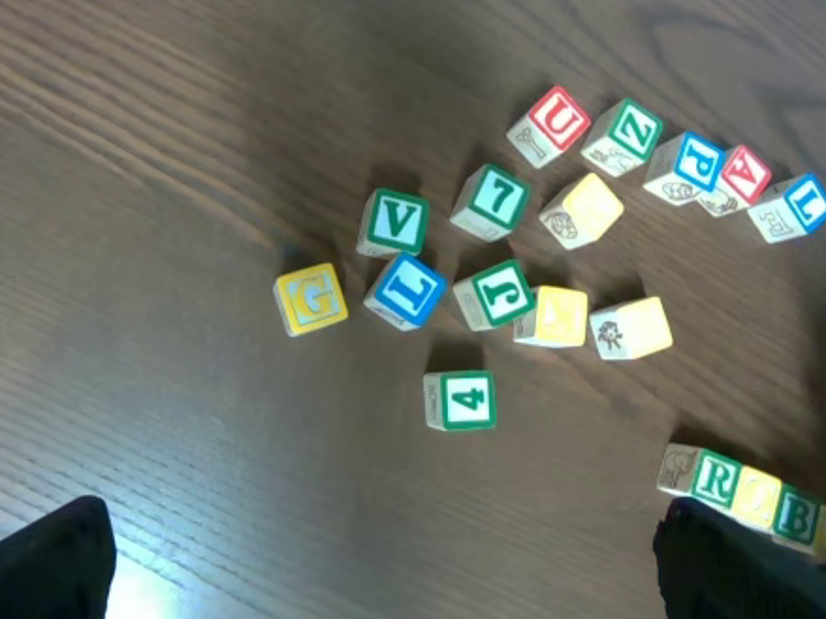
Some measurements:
left/right shift for the yellow cube at (x=755, y=497) (meters) = 0.222 right
end effector to the yellow cube at (x=755, y=497) axial (meters) = 0.205
